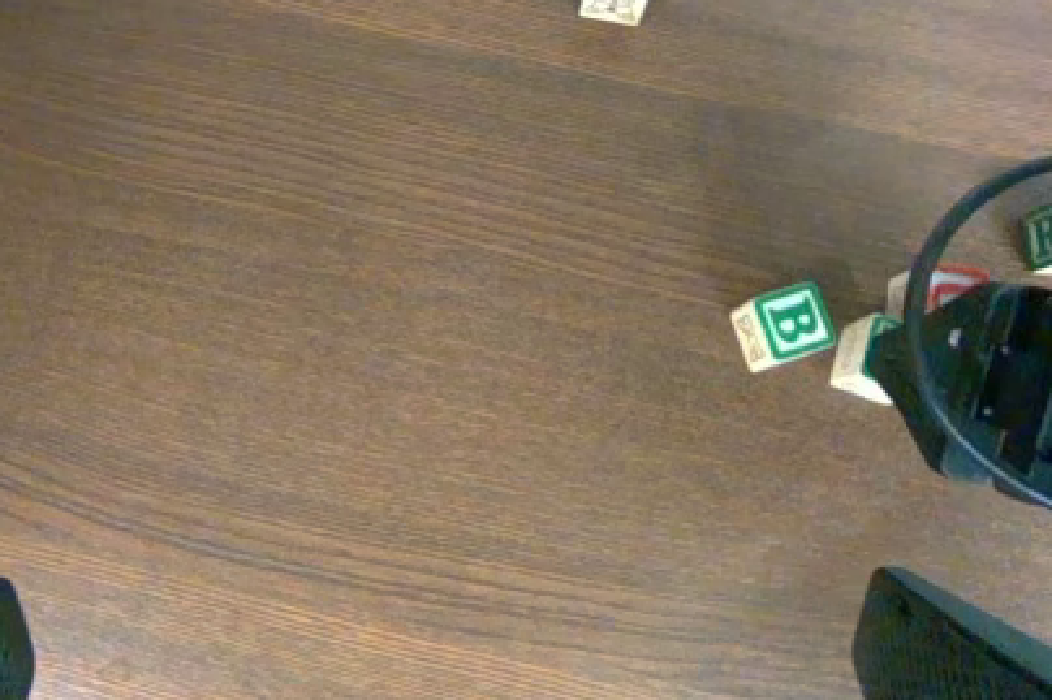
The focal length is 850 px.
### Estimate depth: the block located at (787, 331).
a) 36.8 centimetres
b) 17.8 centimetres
a) 36.8 centimetres

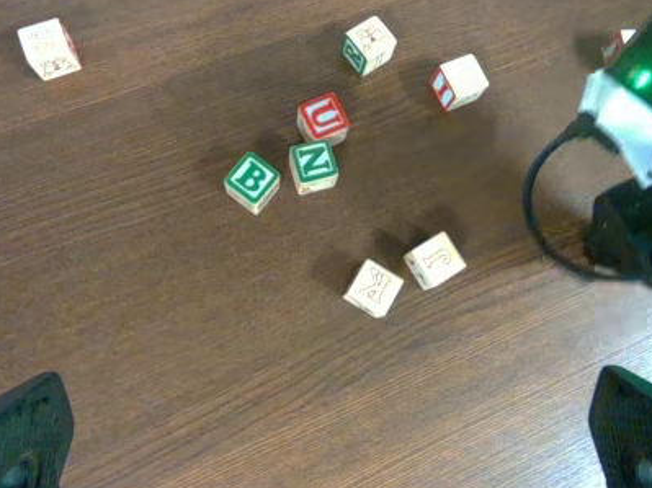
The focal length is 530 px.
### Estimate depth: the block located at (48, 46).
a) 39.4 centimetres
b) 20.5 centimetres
a) 39.4 centimetres

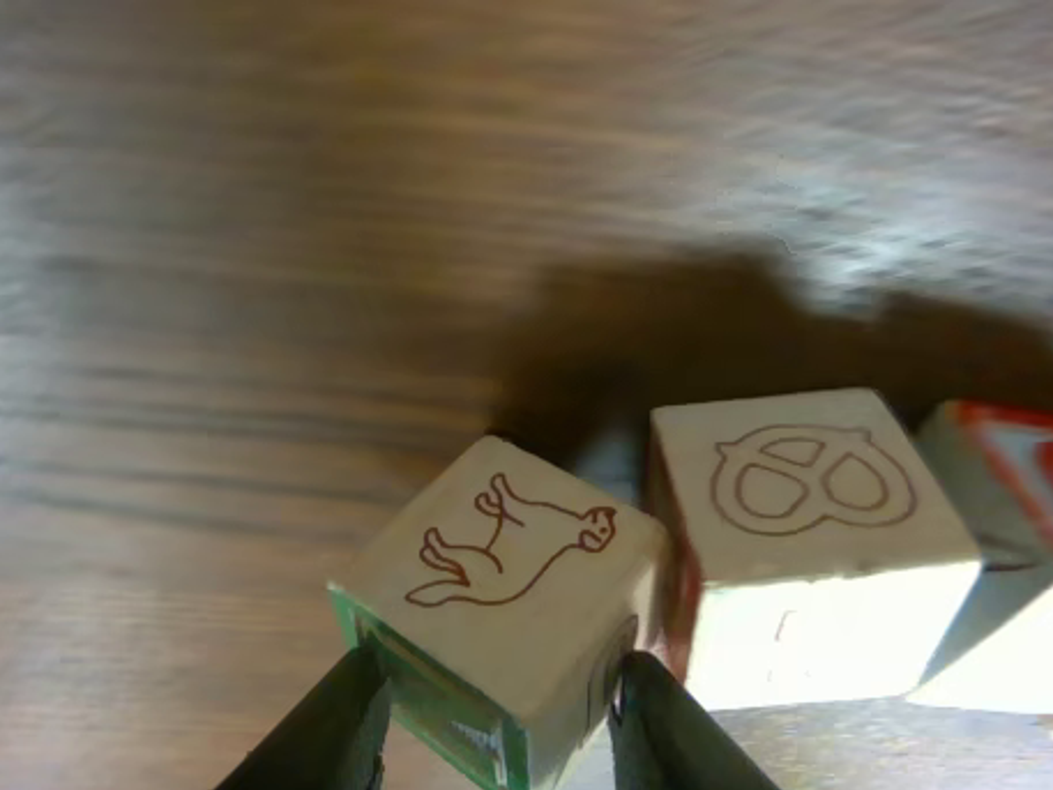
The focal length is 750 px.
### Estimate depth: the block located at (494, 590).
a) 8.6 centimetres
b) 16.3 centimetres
a) 8.6 centimetres

